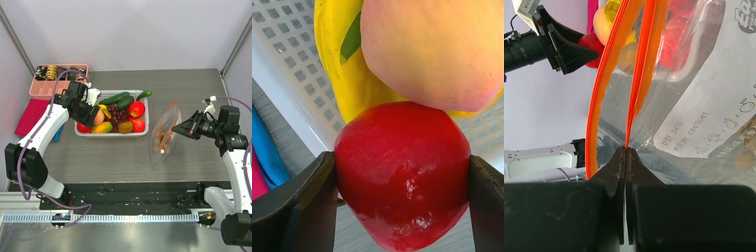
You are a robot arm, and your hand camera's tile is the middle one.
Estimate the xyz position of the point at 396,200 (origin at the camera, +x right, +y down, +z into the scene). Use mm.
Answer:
(8, 30, 117)

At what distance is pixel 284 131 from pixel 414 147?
22.3 cm

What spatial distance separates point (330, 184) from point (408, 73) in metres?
0.056

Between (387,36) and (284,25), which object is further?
(284,25)

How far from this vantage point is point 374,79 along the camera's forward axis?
0.544ft

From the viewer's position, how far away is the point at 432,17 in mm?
108

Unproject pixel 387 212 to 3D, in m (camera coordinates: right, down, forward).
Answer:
(0.004, 0.036, 0.119)

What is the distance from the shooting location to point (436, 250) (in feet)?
1.131

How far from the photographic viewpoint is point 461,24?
107 millimetres

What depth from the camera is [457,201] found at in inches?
3.28

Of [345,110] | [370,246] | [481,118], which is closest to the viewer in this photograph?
[345,110]

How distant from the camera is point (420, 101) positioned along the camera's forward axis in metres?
0.136

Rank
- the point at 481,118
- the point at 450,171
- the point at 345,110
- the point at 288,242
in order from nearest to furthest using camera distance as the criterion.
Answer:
1. the point at 288,242
2. the point at 450,171
3. the point at 345,110
4. the point at 481,118

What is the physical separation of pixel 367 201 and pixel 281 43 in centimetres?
12.4

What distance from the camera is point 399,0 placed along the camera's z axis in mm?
112

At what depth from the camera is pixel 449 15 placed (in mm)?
106

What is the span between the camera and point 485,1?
0.347 ft

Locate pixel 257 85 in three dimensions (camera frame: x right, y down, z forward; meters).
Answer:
(-0.118, -0.040, 0.297)

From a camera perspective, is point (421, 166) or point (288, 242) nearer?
point (288, 242)

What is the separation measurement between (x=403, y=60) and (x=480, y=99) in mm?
40

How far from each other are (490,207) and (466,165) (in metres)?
0.054

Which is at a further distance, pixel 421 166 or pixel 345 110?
pixel 345 110

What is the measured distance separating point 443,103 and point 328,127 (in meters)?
0.089
